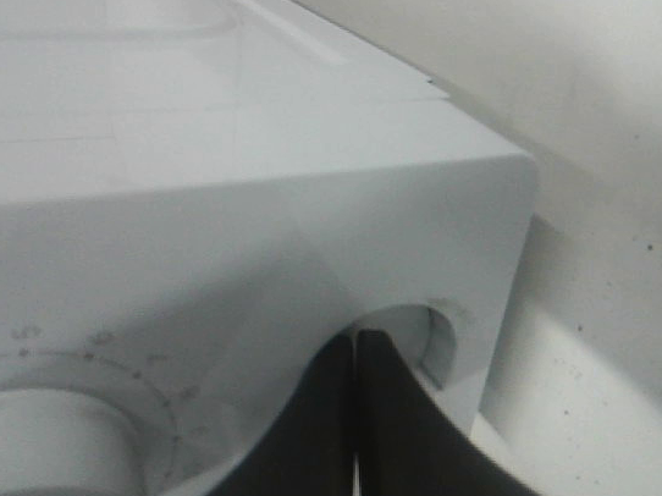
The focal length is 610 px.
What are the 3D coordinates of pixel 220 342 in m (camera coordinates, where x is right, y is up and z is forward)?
(-0.017, -0.015, 0.096)

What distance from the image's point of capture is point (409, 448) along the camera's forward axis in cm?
7.8

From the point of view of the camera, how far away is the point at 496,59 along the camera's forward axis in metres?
0.141

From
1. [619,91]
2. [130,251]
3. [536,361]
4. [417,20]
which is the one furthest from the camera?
[417,20]

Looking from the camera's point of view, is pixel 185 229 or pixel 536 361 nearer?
pixel 185 229

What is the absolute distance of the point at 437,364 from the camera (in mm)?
127

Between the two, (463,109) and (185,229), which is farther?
(463,109)

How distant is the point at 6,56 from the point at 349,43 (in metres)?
0.083

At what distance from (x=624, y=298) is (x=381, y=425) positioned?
62mm

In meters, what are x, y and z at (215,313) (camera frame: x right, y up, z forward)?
(-0.017, -0.010, 0.093)

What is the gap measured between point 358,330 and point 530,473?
72 mm

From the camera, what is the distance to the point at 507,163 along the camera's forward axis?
0.106 m

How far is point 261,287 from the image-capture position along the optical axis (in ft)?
0.311

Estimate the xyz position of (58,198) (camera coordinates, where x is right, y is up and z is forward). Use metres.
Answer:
(-0.034, 0.006, 0.076)

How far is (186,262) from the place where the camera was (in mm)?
87

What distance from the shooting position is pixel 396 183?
98 mm

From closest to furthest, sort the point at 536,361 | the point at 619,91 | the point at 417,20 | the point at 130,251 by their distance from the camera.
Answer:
the point at 130,251, the point at 619,91, the point at 536,361, the point at 417,20

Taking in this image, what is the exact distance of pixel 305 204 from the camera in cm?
9.2

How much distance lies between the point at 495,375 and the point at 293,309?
7.9cm

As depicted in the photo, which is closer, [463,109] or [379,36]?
[463,109]

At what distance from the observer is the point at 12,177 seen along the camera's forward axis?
7.8 cm

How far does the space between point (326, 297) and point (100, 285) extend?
0.035 m

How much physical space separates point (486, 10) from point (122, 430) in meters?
0.118
